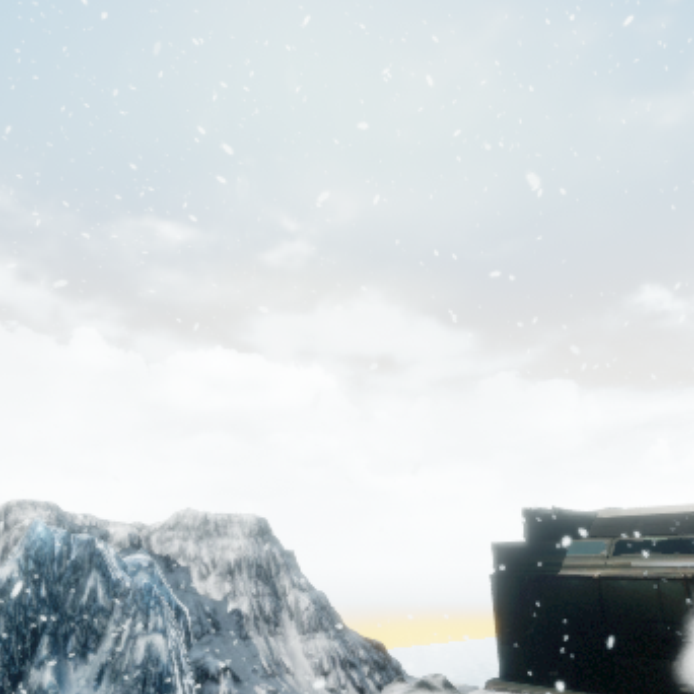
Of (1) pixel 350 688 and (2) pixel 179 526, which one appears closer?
(1) pixel 350 688

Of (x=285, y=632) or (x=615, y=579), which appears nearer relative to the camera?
(x=615, y=579)

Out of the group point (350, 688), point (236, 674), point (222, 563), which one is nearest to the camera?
point (236, 674)

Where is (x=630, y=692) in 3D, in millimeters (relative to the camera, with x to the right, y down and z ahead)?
(7005, 8406, 17785)

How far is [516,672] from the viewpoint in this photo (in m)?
20.2

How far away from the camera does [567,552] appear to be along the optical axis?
2044 centimetres

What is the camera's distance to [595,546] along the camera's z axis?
1997cm

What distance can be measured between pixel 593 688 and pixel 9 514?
1759cm

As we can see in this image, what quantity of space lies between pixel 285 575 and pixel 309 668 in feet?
9.76

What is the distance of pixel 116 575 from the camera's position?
18534 mm

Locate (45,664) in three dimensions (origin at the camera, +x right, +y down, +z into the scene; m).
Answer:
(-6.54, 6.70, 15.03)

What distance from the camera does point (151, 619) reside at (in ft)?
55.1

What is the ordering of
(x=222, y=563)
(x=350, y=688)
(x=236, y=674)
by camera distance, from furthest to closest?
(x=222, y=563) → (x=350, y=688) → (x=236, y=674)

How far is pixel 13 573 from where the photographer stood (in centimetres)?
1649

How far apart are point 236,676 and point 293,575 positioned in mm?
4532

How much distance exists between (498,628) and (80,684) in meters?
11.8

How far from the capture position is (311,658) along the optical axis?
1943cm

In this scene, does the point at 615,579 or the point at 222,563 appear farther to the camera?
the point at 222,563

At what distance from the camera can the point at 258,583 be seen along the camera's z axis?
20580 millimetres

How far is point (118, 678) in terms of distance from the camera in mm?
15338

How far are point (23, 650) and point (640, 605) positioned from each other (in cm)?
1483

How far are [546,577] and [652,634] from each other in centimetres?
307

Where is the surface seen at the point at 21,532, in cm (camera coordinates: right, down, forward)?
(-987, 543, 2040)
